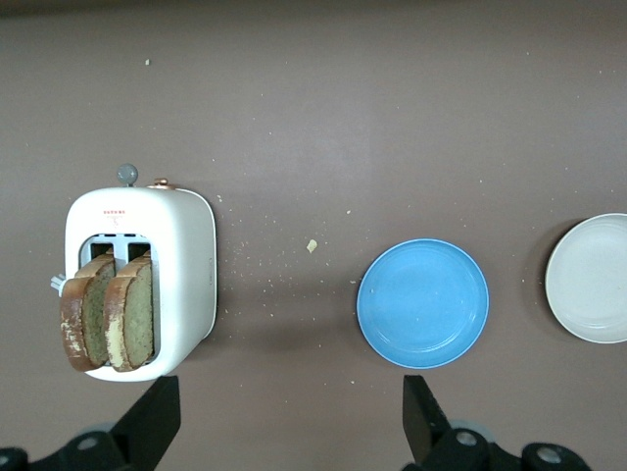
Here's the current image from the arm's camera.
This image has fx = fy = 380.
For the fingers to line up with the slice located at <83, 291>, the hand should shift 21.1 centimetres left.
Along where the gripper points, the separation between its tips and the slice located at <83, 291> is 19.3 centimetres.
